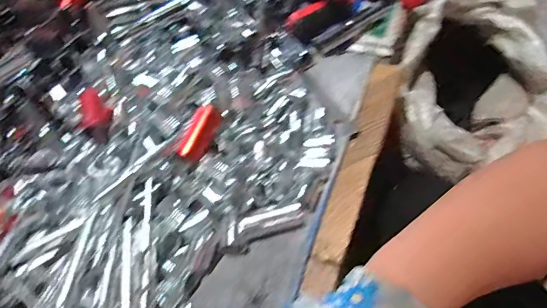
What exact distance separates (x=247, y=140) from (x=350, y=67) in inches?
8.02

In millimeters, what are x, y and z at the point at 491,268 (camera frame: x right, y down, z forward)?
(167, 87, 333)

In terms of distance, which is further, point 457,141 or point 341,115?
point 457,141

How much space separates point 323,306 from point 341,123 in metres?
0.310

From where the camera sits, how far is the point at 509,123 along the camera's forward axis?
0.650m

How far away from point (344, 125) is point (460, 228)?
0.228 m

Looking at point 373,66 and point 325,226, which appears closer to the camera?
point 325,226

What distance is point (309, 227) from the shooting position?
1.555 feet

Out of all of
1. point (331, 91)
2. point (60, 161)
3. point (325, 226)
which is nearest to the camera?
point (325, 226)

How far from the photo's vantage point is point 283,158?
19.43 inches

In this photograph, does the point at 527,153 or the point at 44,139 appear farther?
the point at 44,139

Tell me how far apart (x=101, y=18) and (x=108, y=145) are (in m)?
0.246

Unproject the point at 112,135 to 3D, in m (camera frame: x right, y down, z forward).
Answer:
(-0.188, -0.023, 0.490)

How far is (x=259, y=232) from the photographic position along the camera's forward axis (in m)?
0.460

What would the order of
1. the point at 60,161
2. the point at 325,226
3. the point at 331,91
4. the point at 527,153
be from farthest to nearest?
1. the point at 331,91
2. the point at 60,161
3. the point at 325,226
4. the point at 527,153

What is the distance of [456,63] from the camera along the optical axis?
2.876 ft

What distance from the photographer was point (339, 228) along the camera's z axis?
1.547 ft

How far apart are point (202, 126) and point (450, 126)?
0.366m

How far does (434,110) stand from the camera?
2.061ft

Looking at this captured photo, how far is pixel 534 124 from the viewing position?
2.044ft

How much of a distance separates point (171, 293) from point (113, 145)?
176mm

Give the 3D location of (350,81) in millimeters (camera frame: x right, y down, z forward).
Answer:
(108, -103, 582)

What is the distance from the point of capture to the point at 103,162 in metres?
0.469
